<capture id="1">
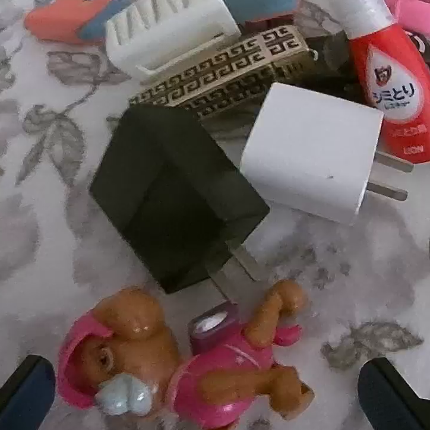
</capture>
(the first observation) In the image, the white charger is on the right.
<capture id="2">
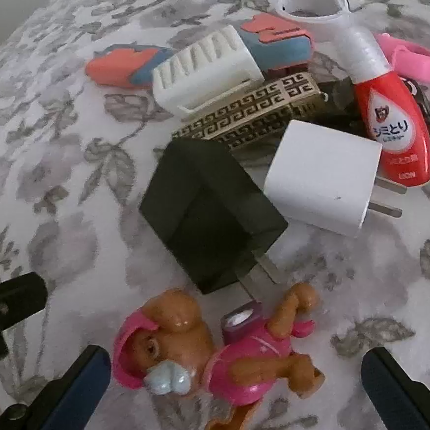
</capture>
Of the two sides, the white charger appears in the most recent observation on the right.
